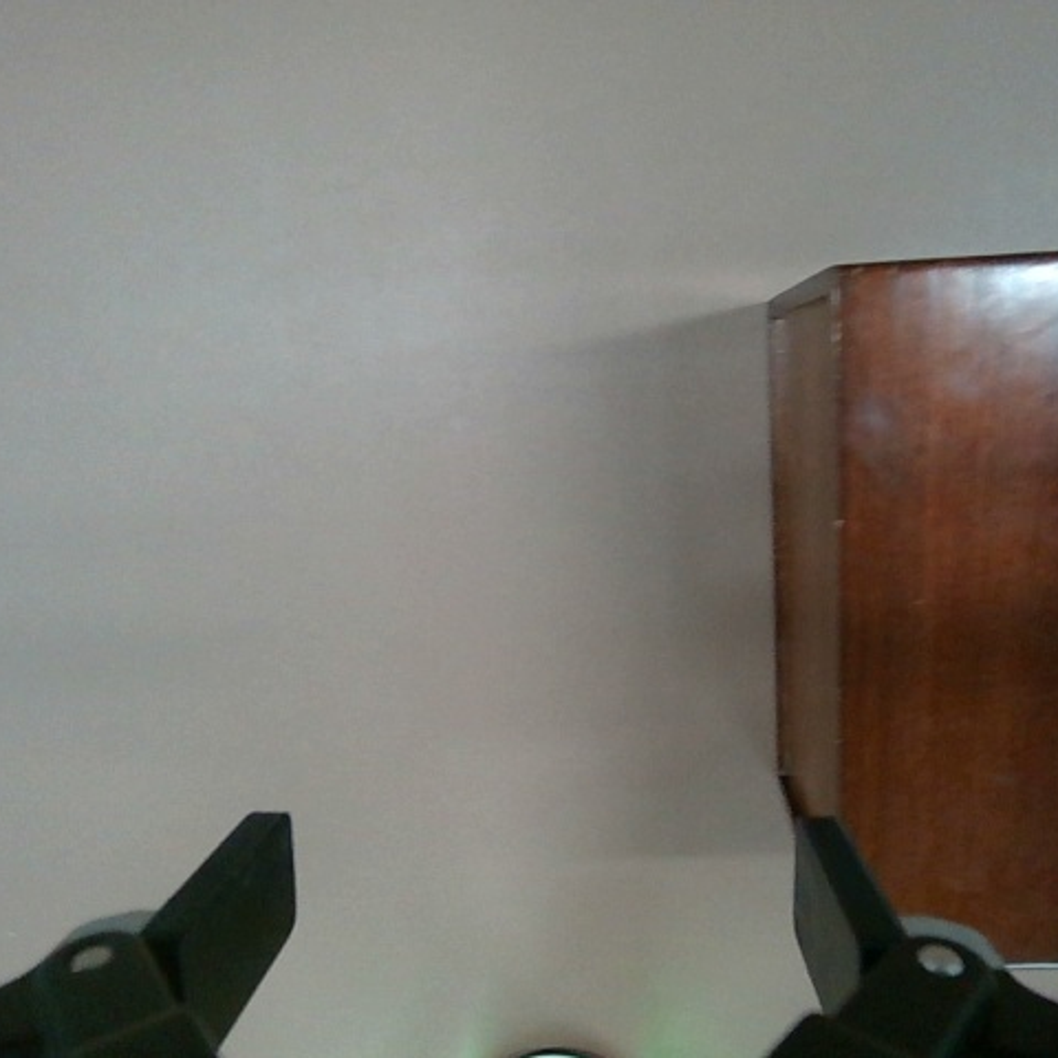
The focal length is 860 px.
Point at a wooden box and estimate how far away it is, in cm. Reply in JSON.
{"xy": [1034, 452], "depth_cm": 37.6}
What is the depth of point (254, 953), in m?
0.132
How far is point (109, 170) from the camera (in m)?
0.580
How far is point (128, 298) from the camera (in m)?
0.595
